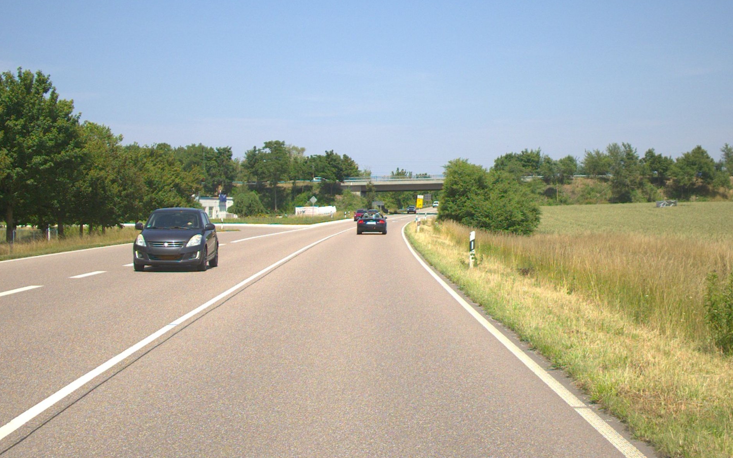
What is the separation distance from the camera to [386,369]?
40.7ft

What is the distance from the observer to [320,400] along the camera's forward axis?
1046 centimetres

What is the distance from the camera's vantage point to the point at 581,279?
26.5 meters

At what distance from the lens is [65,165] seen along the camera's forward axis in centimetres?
5970

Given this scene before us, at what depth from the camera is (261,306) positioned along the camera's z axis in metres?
19.9

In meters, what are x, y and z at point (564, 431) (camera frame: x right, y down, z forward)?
(1.35, 1.38, 9.06)

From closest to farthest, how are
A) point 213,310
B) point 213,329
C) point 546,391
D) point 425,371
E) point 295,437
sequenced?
1. point 295,437
2. point 546,391
3. point 425,371
4. point 213,329
5. point 213,310

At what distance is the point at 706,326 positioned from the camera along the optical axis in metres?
16.4

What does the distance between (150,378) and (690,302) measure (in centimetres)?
832

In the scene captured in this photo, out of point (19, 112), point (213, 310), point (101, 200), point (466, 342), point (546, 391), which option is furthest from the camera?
point (101, 200)

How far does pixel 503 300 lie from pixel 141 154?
200ft

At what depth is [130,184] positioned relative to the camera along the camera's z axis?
2712 inches

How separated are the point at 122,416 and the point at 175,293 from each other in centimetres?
1347

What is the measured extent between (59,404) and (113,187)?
58.9 meters

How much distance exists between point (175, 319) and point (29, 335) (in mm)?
2417

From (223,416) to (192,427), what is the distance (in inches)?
19.3

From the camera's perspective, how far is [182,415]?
958cm

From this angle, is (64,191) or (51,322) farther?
(64,191)

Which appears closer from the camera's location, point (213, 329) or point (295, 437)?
point (295, 437)

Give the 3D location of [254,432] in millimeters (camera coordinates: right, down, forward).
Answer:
(-759, 1369, 8997)

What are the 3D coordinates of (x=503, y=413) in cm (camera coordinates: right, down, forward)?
(102, 136, 987)

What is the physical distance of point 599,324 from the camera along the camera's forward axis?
1742 centimetres
